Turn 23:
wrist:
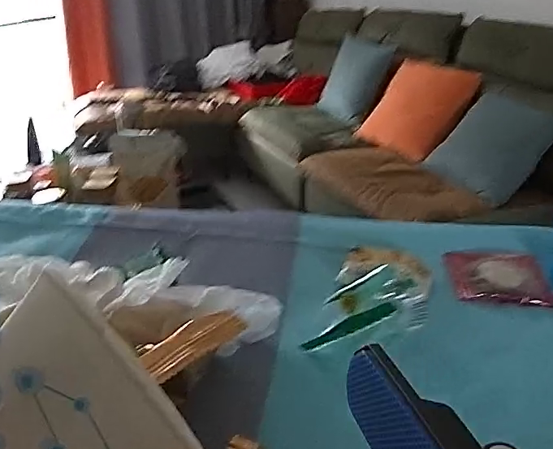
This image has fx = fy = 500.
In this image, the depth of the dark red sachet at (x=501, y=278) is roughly thirty-five centimetres.
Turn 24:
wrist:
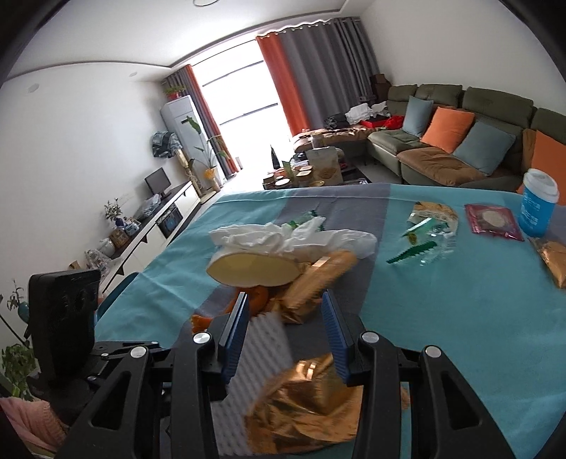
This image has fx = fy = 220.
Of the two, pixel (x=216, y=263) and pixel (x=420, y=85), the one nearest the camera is pixel (x=216, y=263).
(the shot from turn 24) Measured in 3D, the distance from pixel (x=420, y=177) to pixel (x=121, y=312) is one hundred fifty-nine centimetres.
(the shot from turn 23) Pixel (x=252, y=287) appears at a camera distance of thirty-four centimetres.
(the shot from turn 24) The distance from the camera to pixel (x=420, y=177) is one hundred nineteen centimetres.
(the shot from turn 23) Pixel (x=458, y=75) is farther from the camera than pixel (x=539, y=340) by one hundred fifty-two centimetres.
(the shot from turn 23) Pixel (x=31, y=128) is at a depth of one hundred sixty-one centimetres.
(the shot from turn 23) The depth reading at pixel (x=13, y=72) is three hundred forty-five centimetres.
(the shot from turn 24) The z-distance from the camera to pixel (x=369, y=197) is thirty centimetres.
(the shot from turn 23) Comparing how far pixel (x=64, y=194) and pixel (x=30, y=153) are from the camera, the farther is pixel (x=30, y=153).
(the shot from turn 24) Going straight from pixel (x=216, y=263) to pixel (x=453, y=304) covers twenty-three centimetres.
